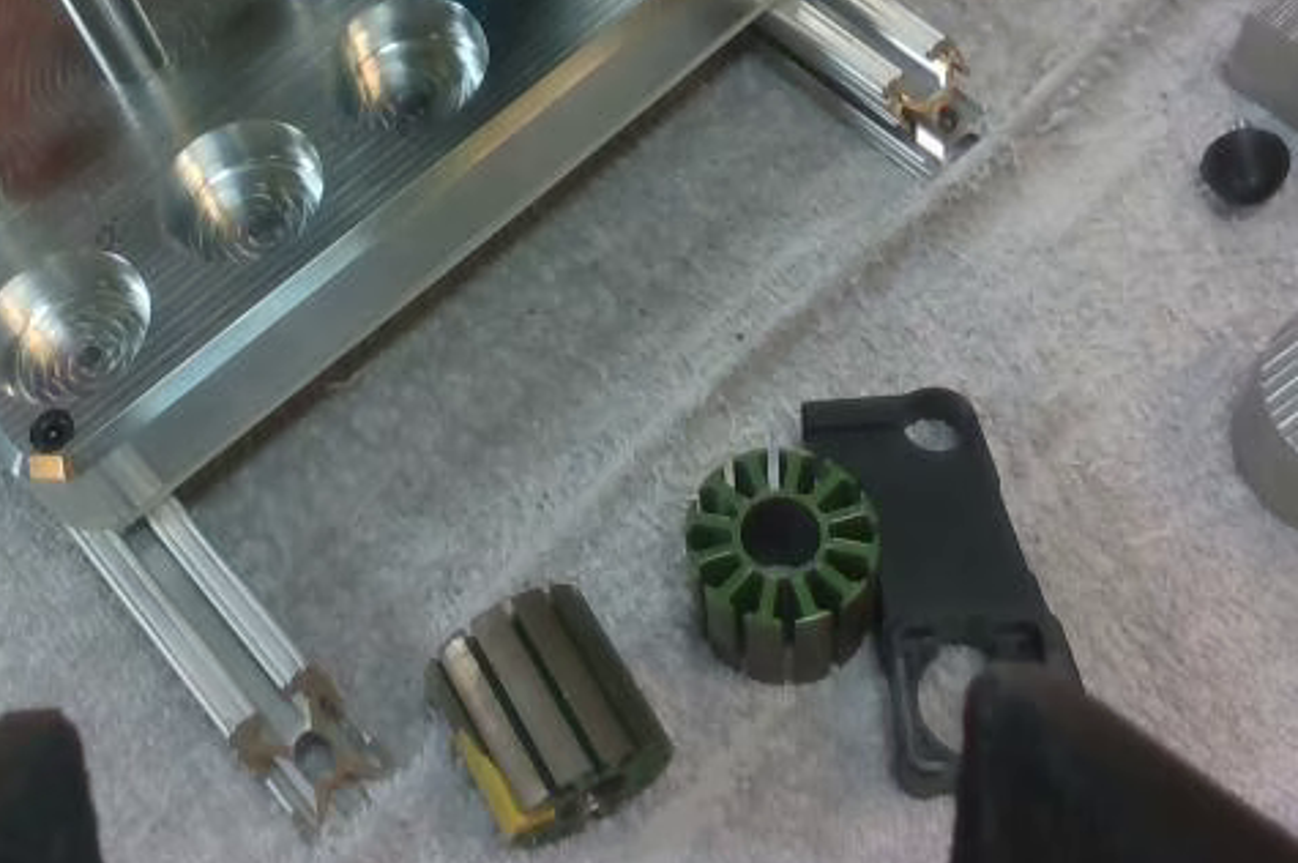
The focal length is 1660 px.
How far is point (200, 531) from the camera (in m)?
0.379
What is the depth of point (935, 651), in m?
0.350
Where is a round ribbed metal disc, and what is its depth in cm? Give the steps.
Position in the image: (780, 525)
Opposite edges: (782, 451), (782, 681)
Span in pixels = 681 − 451 = 230 px
Physical span ≈ 4.9 cm
Distance = focal length × physical span ÷ span in pixels = 1660 × 4.9 ÷ 230 = 35.4 cm
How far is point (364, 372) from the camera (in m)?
0.415
